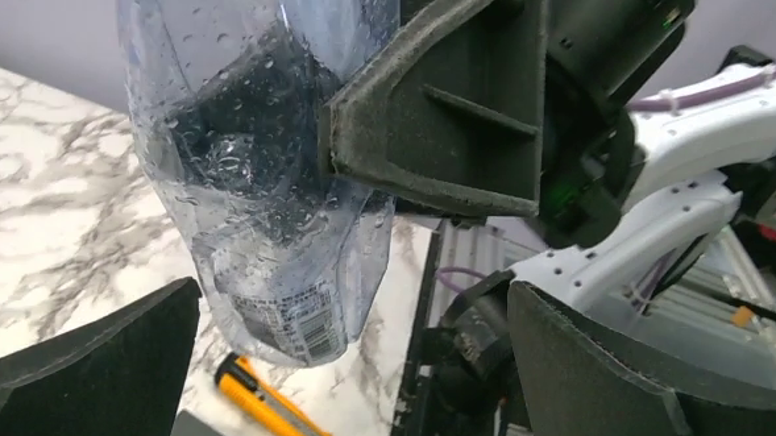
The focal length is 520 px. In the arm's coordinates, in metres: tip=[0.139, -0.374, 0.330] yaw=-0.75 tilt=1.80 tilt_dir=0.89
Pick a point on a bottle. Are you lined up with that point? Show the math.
Bottle: at (253, 7)
Going straight down, the gripper lands at: (352, 293)
Offset right in the image ≈ -0.037 m
Offset up in the image ≈ -0.012 m (measured parallel to the ground, though from here the point appears above the landing spot)
Image right, in the arm's axes = (cos(yaw), sin(yaw)) = (cos(-0.75), sin(-0.75)) = (0.732, -0.682)
Image up, in the arm's axes = (-sin(yaw), cos(yaw)) = (0.682, 0.732)
Move = offset right × image right + offset up × image up = -0.037 × (0.732, -0.682) + (-0.012) × (0.682, 0.732) = (-0.035, 0.016) m
Target = tip + move = (0.139, -0.374) + (-0.035, 0.016) = (0.104, -0.358) m
Distance to move = √((-0.035)² + 0.016²) = 0.038 m
Lined up (within 0.02 m)? 0.038 ≥ 0.02, so no
